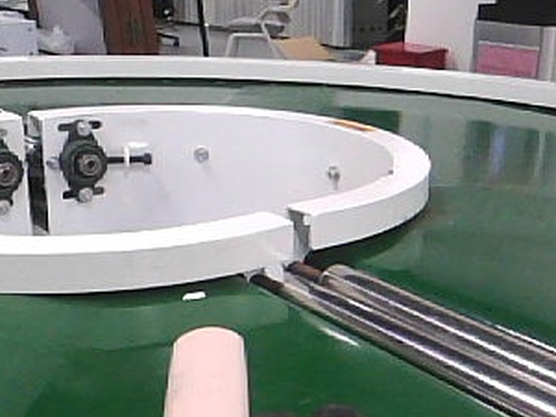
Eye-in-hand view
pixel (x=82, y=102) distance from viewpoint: 1491 millimeters
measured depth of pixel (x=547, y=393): 539 millimeters
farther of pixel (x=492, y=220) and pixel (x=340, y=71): pixel (x=340, y=71)
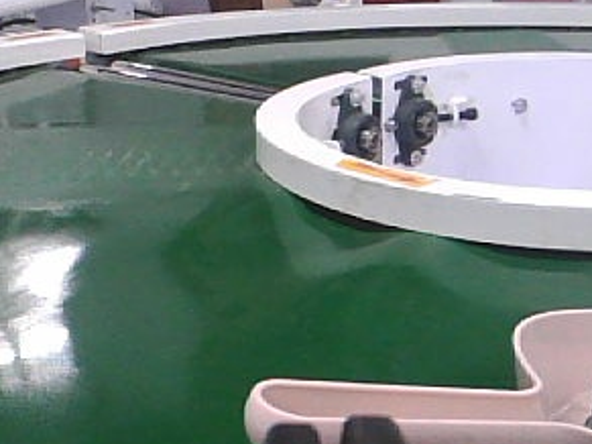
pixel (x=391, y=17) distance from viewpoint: 1745 millimeters
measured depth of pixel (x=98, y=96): 1208 millimeters
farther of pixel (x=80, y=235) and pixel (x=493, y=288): pixel (x=80, y=235)
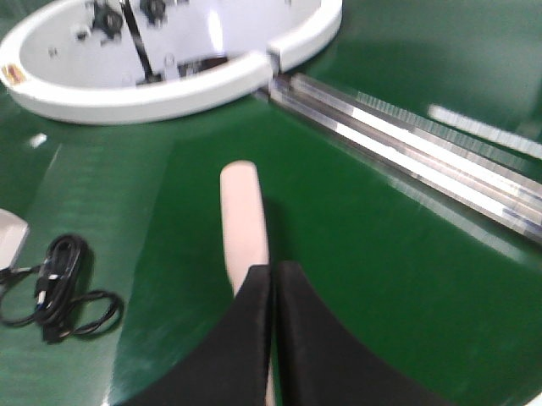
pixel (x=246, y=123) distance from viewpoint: 578 millimeters
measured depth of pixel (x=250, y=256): 345 millimeters
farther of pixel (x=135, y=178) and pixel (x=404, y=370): pixel (x=135, y=178)
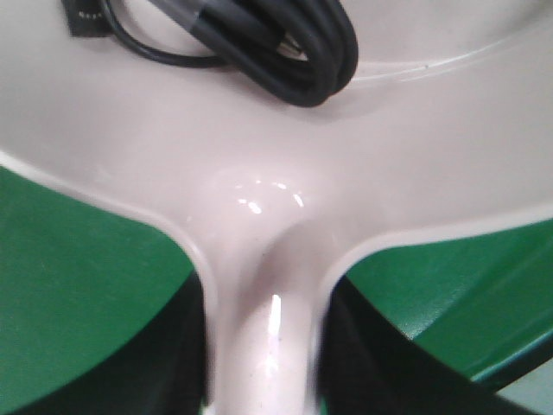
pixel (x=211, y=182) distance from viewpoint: 115 millimeters
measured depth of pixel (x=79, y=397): 60 millimeters
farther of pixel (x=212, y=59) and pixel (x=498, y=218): pixel (x=212, y=59)
